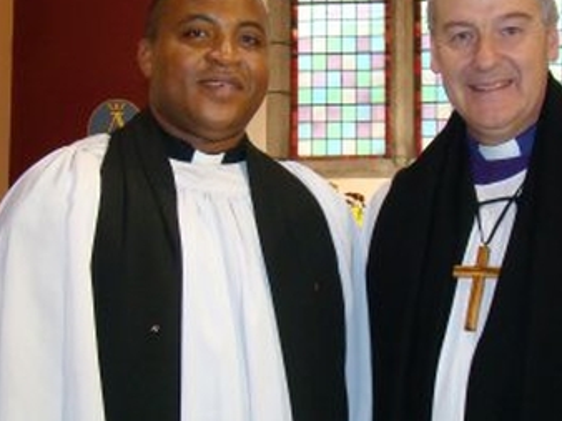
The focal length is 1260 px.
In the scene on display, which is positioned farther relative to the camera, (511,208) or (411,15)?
(411,15)

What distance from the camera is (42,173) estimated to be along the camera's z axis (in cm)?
247

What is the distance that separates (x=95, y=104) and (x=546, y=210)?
7.86 meters

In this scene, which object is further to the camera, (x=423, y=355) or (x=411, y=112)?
(x=411, y=112)

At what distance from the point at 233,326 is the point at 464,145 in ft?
2.11

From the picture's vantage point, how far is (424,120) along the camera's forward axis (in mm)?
9939

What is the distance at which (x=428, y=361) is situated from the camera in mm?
2457

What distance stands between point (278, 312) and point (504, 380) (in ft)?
1.54

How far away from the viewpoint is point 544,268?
7.83 feet

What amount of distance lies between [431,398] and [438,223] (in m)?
0.37

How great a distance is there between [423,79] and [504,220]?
7.51 metres

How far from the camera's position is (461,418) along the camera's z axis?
2429mm

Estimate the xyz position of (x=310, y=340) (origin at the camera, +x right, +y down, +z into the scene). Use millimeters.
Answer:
(59, 261, 2547)

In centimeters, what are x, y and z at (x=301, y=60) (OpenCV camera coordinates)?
(17, -120, 1011)

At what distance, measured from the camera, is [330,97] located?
10.0 metres

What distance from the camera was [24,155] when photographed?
1008 cm

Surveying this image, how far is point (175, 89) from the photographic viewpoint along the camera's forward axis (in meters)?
2.59

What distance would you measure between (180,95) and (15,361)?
647 millimetres

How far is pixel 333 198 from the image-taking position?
2904 mm

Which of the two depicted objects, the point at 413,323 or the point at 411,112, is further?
the point at 411,112

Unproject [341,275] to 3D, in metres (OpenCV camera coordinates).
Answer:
(0.13, 0.14, 2.78)
